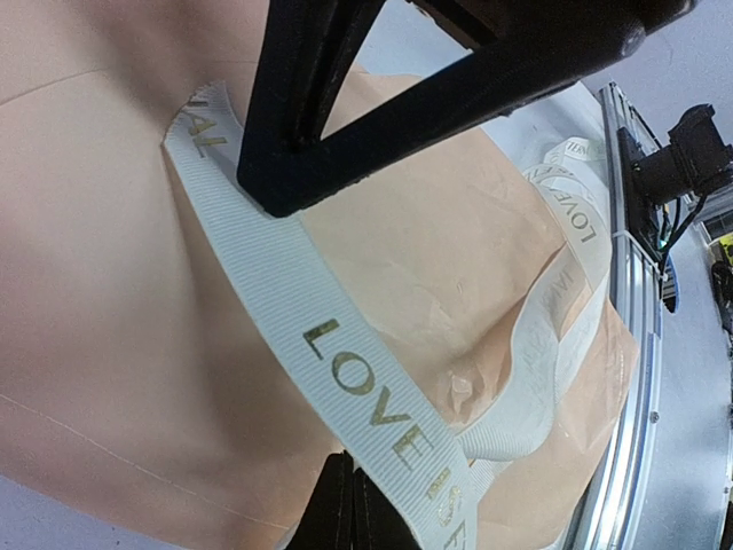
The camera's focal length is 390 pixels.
What depth would a depth sensor at the camera report for the ribbon at pixel (344,372) in inches? Format: JSON
Answer: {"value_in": 3.1}
What depth would a depth sensor at the camera report for the surface at (72,141) in inches? Format: JSON
Answer: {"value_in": 3.5}
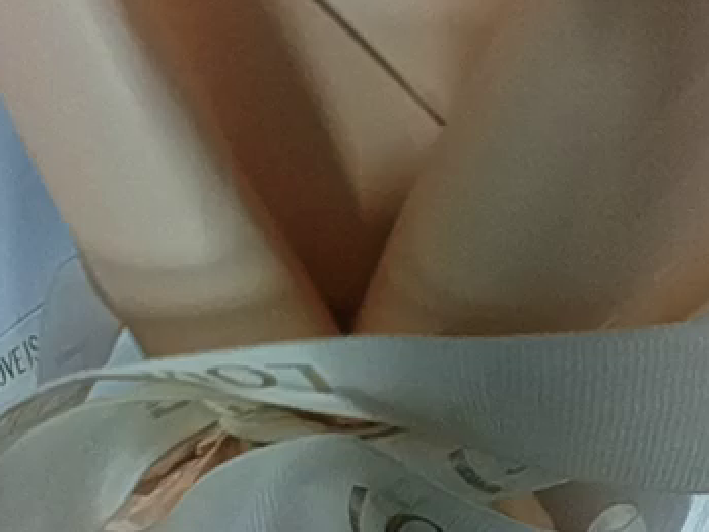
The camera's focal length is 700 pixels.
What depth would a depth sensor at the camera report for the surface at (431,496) in inches? Format: JSON
Answer: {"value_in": 3.3}
What depth would a depth sensor at the camera report for the ribbon at pixel (559,403) in inches? Format: JSON
Answer: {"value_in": 3.0}
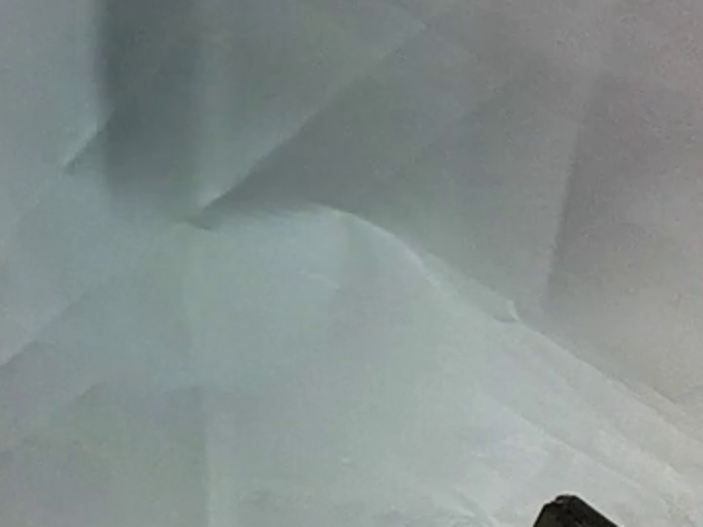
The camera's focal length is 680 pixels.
What depth would a depth sensor at the camera report for the surface at (688,216) in inches? Format: JSON
Answer: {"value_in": 5.1}
What depth would a depth sensor at the camera report for the surface at (546,257) in inches? Format: JSON
Answer: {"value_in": 5.6}
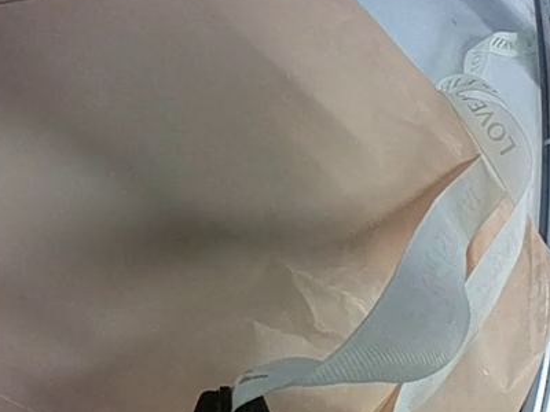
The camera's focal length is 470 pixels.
What depth would a depth sensor at the camera report for the surface at (150,254) in inches? Format: JSON
Answer: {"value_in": 5.8}
What depth would a depth sensor at the camera report for the surface at (300,74) in inches? Format: JSON
Answer: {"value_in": 7.6}
